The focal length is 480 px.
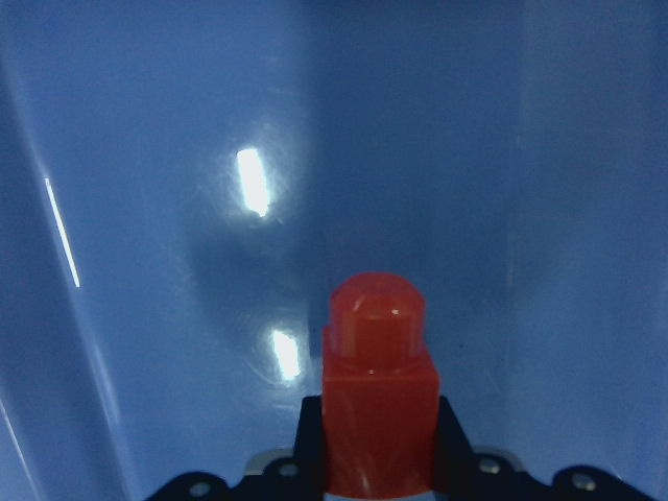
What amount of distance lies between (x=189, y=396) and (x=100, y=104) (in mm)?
102

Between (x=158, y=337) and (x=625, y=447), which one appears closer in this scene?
(x=158, y=337)

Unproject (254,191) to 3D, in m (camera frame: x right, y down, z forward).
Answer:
(-0.026, -0.019, 0.152)

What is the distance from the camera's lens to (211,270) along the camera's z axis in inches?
6.31

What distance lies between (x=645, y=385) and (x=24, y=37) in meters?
0.238

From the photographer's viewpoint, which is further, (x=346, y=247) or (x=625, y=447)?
(x=625, y=447)

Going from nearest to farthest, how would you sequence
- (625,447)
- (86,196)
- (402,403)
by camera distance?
(402,403) < (86,196) < (625,447)

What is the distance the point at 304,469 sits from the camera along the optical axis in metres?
0.115

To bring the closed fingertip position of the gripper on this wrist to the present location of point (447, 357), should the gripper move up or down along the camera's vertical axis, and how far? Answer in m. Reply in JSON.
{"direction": "up", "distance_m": 0.019}

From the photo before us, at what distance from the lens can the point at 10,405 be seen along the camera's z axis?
0.142m

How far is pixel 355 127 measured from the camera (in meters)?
0.147

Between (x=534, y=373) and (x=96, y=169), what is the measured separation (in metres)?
0.166

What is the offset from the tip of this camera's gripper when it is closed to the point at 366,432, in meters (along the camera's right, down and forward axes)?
(-0.005, -0.010, -0.033)

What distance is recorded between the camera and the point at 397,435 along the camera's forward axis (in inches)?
5.02

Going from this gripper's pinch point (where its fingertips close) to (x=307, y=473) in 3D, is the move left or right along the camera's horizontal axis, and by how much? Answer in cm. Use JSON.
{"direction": "left", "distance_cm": 1.9}

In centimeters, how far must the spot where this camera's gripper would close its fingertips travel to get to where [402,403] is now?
3.9

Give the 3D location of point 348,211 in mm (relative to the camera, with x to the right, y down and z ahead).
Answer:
(4, -13, 156)

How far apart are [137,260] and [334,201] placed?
6.7cm

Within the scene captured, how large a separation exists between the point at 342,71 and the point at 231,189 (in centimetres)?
4.9

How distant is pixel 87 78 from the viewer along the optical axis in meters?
0.139

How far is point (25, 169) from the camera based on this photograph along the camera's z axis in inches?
5.61

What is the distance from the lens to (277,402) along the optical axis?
179 millimetres

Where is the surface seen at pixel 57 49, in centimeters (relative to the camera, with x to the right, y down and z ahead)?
(-7.9, -5.7, 13.6)

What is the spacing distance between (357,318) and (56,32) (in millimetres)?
115

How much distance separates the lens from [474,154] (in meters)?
0.152

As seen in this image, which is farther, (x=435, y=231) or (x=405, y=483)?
(x=435, y=231)

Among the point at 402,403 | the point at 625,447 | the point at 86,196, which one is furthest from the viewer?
the point at 625,447
